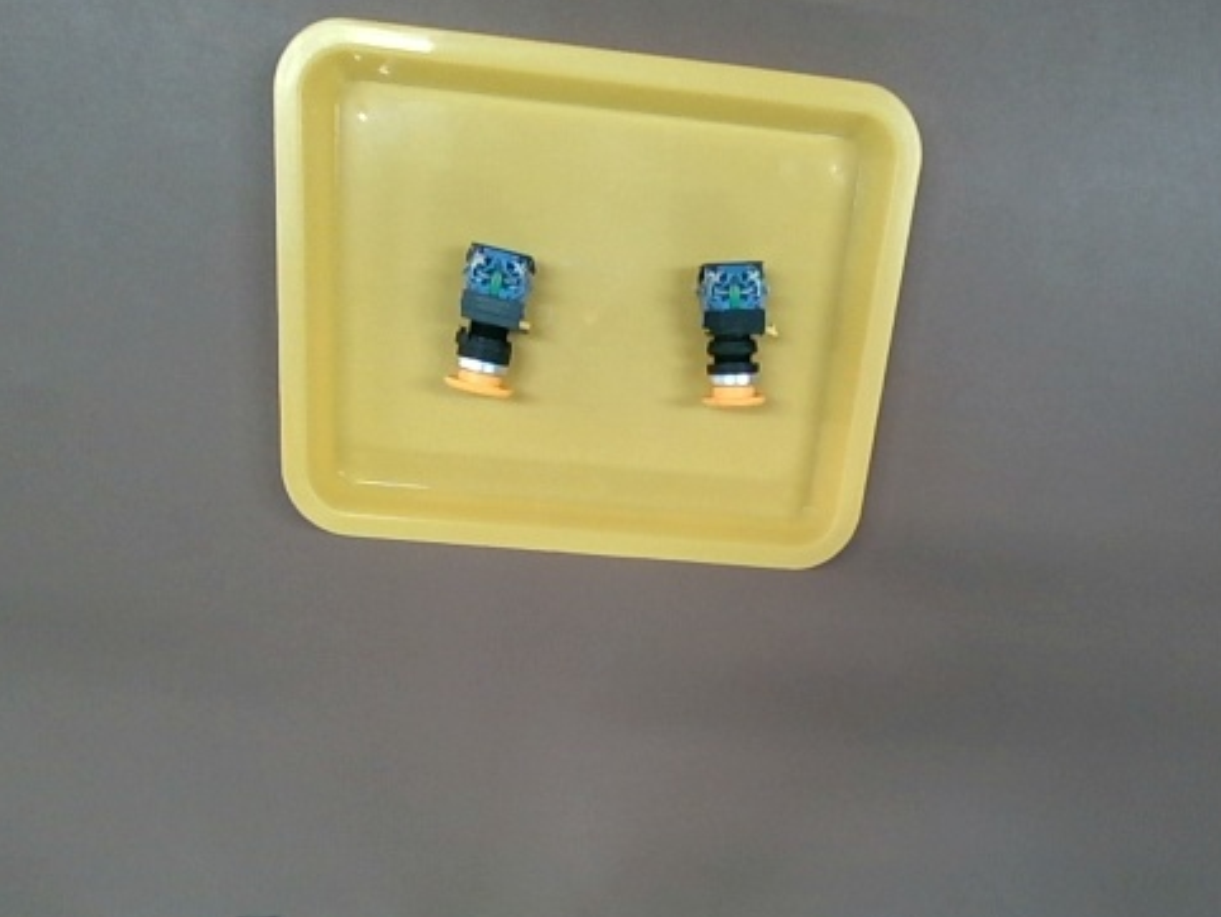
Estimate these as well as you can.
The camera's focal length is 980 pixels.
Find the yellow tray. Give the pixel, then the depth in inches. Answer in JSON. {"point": [591, 158], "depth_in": 21}
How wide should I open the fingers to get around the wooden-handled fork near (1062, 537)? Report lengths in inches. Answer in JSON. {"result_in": null}
